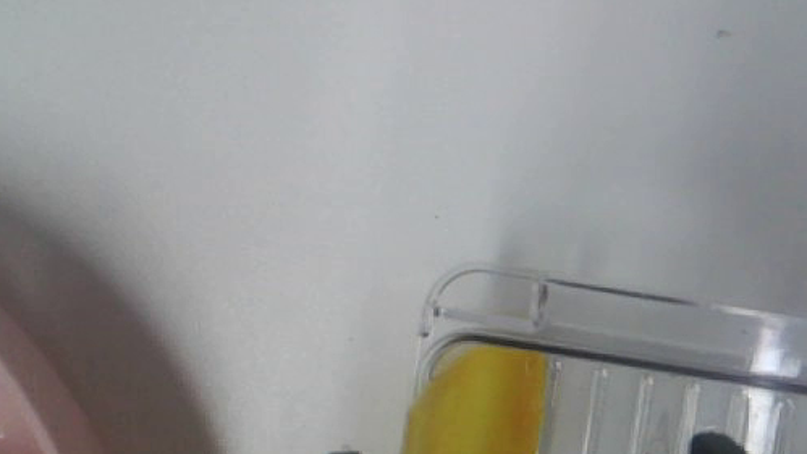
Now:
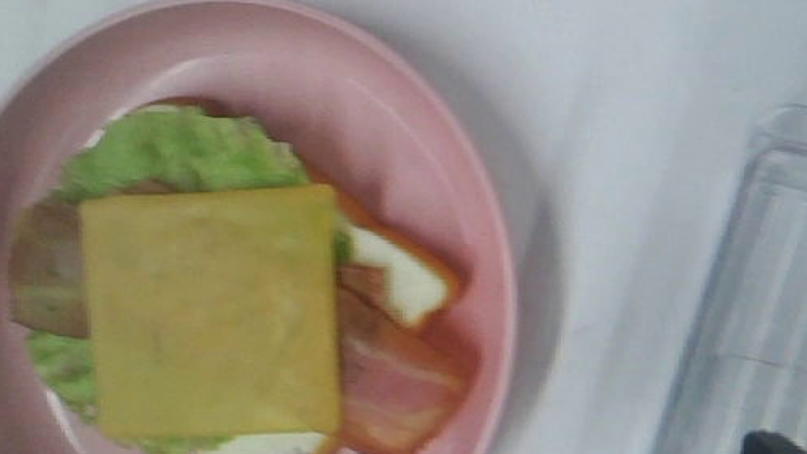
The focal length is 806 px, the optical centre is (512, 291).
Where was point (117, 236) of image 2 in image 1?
out of view
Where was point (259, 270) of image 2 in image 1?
out of view
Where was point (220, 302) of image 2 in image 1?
out of view
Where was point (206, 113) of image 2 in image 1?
out of view
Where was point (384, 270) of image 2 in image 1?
out of view
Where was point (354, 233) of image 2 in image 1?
out of view
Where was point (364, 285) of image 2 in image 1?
out of view
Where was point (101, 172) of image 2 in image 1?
out of view
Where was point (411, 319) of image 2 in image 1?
out of view
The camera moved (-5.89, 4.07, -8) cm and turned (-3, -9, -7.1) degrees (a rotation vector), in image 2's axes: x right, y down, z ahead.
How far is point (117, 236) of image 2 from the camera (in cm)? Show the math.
Same point in image 1: out of view, so can't triangulate
Estimated depth ≈ 25.9 cm
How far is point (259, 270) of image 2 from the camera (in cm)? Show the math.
Same point in image 1: out of view, so can't triangulate
Estimated depth ≈ 25.4 cm
